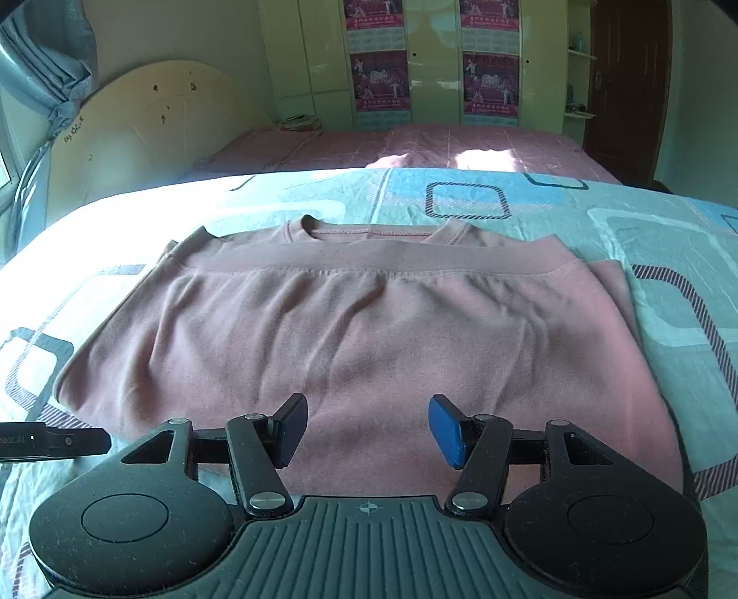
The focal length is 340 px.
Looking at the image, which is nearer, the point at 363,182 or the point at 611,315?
the point at 611,315

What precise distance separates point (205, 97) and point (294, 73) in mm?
890

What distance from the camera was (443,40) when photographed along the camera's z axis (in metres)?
1.639

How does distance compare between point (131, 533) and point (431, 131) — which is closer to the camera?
point (131, 533)

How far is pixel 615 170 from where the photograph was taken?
2.264m

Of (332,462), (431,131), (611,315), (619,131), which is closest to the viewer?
(332,462)

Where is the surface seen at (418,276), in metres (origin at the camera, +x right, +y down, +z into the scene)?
(0.041, -0.036, 0.286)

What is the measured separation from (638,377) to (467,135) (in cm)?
156.3

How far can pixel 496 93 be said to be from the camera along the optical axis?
182.8cm

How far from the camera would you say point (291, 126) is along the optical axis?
2.020m

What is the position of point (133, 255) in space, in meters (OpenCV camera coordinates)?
(-0.348, -0.095, 0.415)

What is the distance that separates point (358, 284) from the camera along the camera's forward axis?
10.85 inches

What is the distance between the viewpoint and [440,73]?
1.814 meters

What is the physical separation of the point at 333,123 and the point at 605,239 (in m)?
2.363

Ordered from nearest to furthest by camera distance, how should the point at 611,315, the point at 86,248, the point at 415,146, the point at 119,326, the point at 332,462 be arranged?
the point at 332,462 < the point at 611,315 < the point at 119,326 < the point at 86,248 < the point at 415,146

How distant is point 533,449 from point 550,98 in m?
2.565

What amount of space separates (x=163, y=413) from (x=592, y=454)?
25.7 cm

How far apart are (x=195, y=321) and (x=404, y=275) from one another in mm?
191

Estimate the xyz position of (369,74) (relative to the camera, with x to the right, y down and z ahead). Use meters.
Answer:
(0.000, -1.655, 1.902)

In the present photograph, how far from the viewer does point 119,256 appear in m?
0.422

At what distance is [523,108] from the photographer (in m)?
1.856

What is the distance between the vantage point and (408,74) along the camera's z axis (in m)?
1.860

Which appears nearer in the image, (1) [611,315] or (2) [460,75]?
(1) [611,315]
